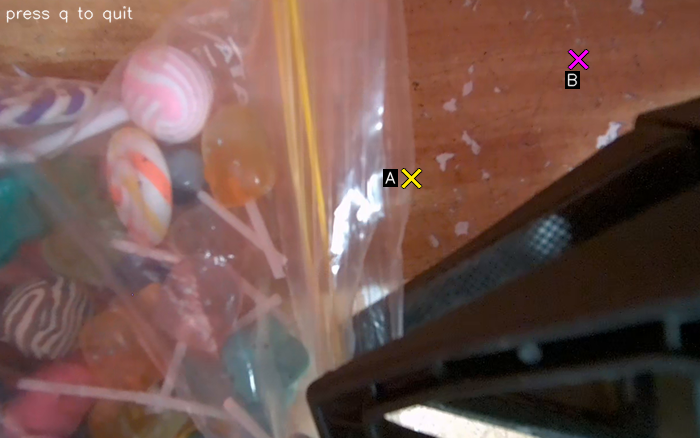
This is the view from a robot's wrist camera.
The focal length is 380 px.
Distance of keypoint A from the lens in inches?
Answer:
~5.3 inches
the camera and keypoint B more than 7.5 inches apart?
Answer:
no
